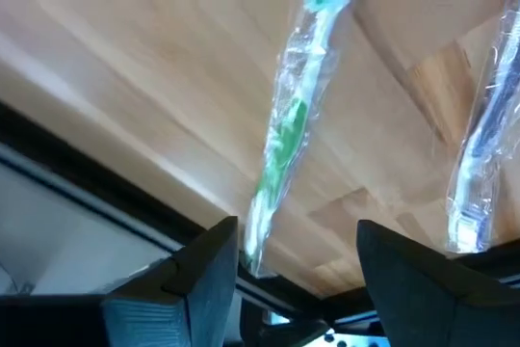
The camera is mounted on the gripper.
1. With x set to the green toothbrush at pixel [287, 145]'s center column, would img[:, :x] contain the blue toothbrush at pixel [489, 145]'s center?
no
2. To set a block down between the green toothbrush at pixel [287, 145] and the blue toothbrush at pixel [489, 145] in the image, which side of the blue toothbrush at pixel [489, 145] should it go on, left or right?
left
